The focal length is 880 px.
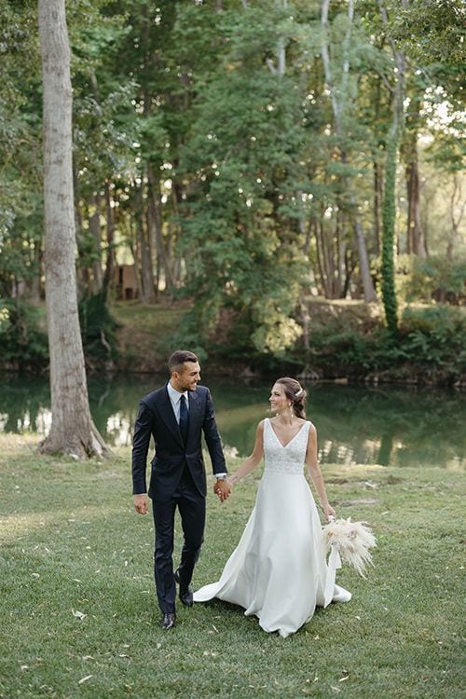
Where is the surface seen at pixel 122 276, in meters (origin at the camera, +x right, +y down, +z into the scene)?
(-6.73, -4.46, 53.81)

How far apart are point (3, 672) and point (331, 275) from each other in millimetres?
40389

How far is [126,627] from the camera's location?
6.62 m

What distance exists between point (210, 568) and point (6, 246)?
28555 millimetres

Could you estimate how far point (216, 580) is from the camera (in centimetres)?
805

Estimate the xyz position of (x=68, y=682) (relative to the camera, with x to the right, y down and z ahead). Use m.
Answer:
(-1.04, 2.10, 5.57)

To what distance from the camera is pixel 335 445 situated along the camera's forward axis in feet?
72.2

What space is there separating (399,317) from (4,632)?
3138cm

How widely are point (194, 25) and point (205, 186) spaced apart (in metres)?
6.90

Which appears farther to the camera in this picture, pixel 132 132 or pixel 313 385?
pixel 313 385

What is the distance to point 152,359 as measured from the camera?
39156 mm

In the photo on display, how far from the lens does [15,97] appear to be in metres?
17.4

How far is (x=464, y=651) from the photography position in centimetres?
631

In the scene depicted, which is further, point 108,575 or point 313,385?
point 313,385

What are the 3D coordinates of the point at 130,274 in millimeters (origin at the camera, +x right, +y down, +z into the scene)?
(-6239, -4545, 53469)

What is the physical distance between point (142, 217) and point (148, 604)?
127 ft

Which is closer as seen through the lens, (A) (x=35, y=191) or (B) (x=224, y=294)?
(A) (x=35, y=191)

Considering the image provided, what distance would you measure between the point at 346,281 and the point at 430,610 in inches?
1576

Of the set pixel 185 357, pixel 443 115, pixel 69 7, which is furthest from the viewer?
pixel 443 115

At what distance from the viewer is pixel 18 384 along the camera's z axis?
35.8m

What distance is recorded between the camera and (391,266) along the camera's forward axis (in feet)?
115

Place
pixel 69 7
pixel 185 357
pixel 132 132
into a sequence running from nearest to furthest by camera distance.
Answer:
pixel 185 357 < pixel 69 7 < pixel 132 132

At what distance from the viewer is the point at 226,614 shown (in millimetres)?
7020
